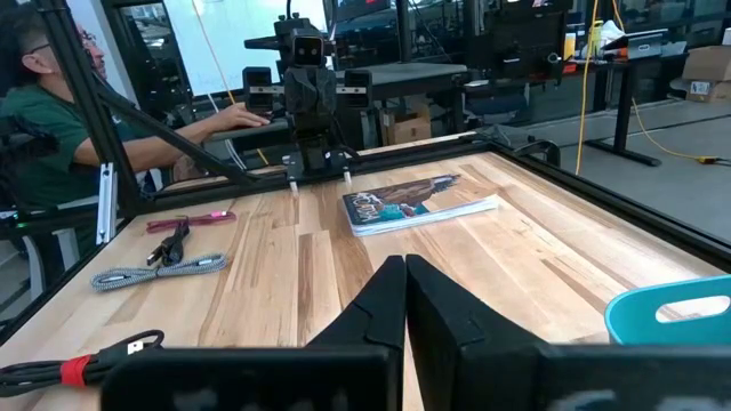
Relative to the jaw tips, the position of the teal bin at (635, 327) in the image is lower.
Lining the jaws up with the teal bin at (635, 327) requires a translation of 16.2cm right and 10.4cm down.
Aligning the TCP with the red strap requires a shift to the left.
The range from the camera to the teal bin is 24.2cm.
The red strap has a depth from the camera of 30.5cm.
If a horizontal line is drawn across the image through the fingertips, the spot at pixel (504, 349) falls below it.
